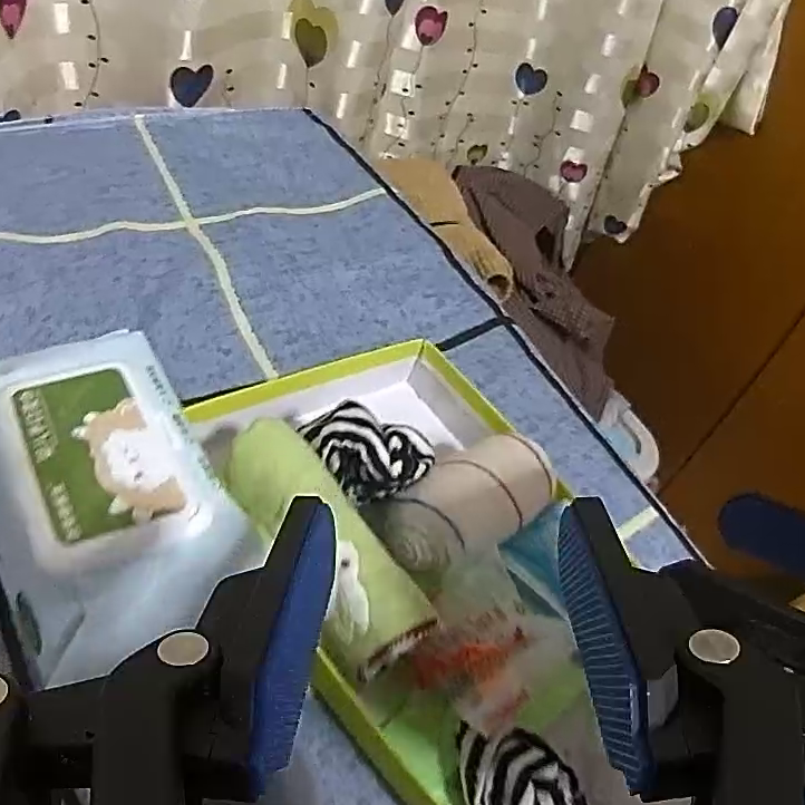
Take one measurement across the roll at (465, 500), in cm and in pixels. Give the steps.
Real size ~ 4.6 cm
Edges: (439, 458), (494, 546)
Size in the image = sqrt((494 - 439)**2 + (546 - 458)**2) = 104 px
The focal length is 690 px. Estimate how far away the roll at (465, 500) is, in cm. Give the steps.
Depth = focal length * real size / size in the image = 690 * 4.6 / 104 = 30.5 cm
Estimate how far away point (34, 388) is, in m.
0.23
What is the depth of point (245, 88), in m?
0.66
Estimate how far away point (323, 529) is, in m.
0.11
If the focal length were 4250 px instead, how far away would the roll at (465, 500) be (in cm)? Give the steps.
Depth = focal length * real size / size in the image = 4250 * 4.6 / 104 = 188.0 cm
